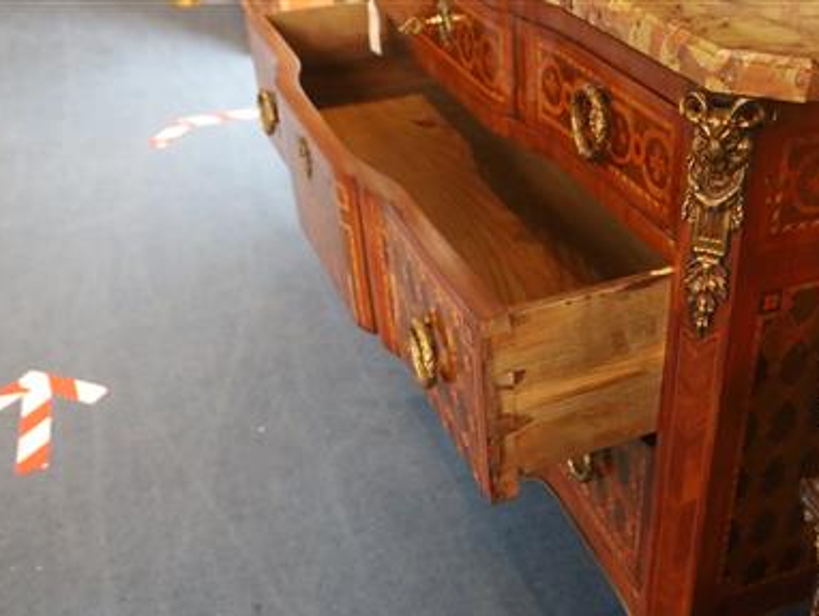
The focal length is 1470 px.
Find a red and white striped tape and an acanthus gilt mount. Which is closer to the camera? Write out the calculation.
Red and white striped tape: at (33, 413), depth ≈ 296.3 cm
Acanthus gilt mount: at (715, 194), depth ≈ 152.1 cm
Depths: 152.1 < 296.3
Closer to the camera: acanthus gilt mount
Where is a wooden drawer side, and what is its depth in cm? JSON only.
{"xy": [579, 372], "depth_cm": 168.0}
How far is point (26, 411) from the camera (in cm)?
297.0
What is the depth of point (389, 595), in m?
2.476
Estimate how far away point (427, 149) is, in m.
2.404
